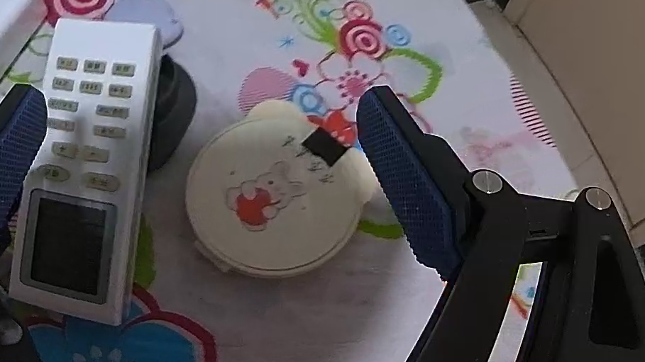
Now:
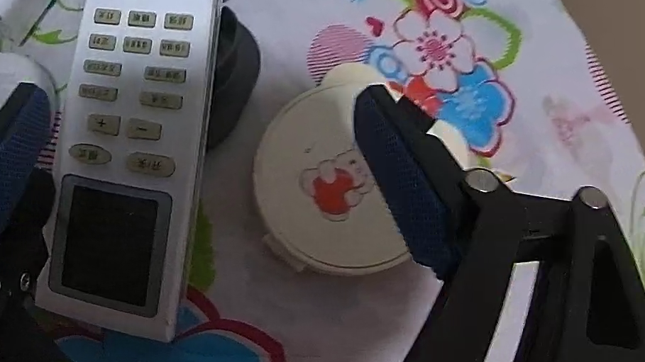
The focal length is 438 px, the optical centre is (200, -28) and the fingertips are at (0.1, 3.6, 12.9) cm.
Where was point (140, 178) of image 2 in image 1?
[93, 192]
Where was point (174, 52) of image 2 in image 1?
[120, 94]
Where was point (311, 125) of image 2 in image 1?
[236, 151]
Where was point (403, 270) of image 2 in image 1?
[318, 275]
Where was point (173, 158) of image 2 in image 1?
[118, 177]
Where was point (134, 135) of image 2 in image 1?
[88, 158]
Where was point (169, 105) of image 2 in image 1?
[115, 136]
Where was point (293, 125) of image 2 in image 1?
[220, 151]
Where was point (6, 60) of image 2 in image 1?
out of view
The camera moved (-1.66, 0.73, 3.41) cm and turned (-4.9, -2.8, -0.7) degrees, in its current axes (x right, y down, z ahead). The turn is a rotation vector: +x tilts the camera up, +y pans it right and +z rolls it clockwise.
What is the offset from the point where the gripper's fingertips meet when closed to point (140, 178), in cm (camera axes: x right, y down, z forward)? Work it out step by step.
Same point in image 1: (93, 192)
Lens distortion: too large to triangulate
Estimated depth ≈ 11.5 cm
Right of the camera ≈ -1.7 cm
Down from the camera ≈ 5.9 cm
From the fingertips = (right, down, depth) − fingertips = (-1.7, 5.9, 11.5) − (0.1, 3.6, 12.9) = (-1.8, 2.3, -1.4) cm
Between the fingers? no
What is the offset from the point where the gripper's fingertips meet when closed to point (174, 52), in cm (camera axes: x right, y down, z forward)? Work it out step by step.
Same point in image 1: (120, 94)
Lens distortion: too large to triangulate
Estimated depth ≈ 12.9 cm
Right of the camera = (x − centre x) × depth / focal length = (174 − 200) × 12.9 / 438 = -0.8 cm
Down from the camera = (y − centre y) × depth / focal length = (52 − (-28)) × 12.9 / 438 = 2.4 cm
From the fingertips = (right, down, depth) − fingertips = (-0.8, 2.4, 12.9) − (0.1, 3.6, 12.9) = (-0.9, -1.2, 0.0) cm
Between the fingers? maybe
